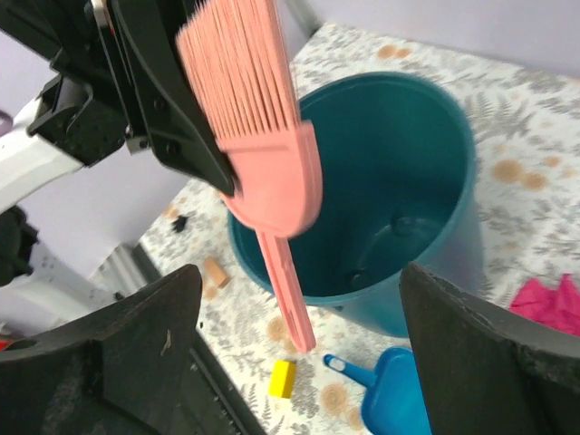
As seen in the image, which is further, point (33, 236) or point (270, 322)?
point (270, 322)

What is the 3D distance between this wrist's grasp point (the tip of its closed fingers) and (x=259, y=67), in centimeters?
8.1

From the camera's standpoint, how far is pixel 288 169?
0.167 meters

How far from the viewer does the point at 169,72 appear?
22.0 centimetres

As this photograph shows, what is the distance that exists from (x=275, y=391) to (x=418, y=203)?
0.346 m

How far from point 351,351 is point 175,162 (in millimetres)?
415

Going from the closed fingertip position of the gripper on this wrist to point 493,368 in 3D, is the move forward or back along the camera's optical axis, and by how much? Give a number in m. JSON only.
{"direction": "back", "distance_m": 0.076}

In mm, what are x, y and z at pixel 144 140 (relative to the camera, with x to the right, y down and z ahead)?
(-97, -52, 265)

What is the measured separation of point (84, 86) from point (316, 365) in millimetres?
465

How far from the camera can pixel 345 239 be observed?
590mm

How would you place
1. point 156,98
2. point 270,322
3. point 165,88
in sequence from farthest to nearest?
point 270,322
point 156,98
point 165,88

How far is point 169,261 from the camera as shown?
2.819 ft

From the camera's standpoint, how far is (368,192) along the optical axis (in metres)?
0.557

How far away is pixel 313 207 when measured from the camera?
0.548ft

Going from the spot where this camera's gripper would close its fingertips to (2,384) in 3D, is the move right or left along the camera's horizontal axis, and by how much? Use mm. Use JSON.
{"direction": "left", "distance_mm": 42}

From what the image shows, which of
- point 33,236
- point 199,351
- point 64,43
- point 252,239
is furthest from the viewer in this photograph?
point 199,351

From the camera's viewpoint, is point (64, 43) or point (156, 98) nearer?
point (156, 98)

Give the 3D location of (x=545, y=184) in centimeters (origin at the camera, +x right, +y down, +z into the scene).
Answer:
(35.3, -4.6, 52.7)

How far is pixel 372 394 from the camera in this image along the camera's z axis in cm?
51.1

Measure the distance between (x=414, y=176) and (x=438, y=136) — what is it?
12.2 cm

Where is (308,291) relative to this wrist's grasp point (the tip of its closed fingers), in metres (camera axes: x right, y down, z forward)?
(0.018, 0.068, 0.318)

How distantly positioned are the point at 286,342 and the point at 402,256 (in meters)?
0.227

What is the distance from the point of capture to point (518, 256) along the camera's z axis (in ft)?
1.652

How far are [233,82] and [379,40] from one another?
30.17 inches

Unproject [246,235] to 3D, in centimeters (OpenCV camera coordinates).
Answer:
(-4.5, 1.8, 40.9)

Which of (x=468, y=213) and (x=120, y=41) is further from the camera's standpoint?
(x=468, y=213)

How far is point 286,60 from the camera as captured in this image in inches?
5.78
